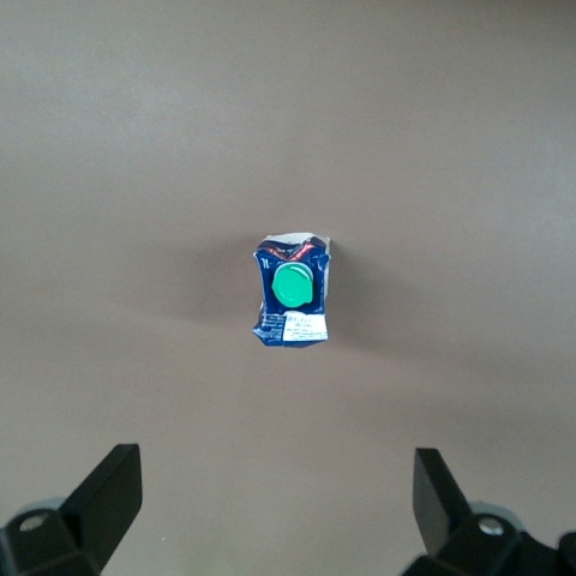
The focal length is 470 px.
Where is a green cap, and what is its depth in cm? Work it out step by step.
Pixel: (292, 282)
Endpoints: (292, 263), (292, 307)
Size in pixels = 307 - 263 = 44 px
Physical size ≈ 3.4 cm
Distance from the camera = focal length · physical size / size in pixels = 470 · 3.4 / 44 = 36.3 cm
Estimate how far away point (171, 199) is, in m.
0.541
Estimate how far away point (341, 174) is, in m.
0.530
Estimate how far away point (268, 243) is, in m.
0.431
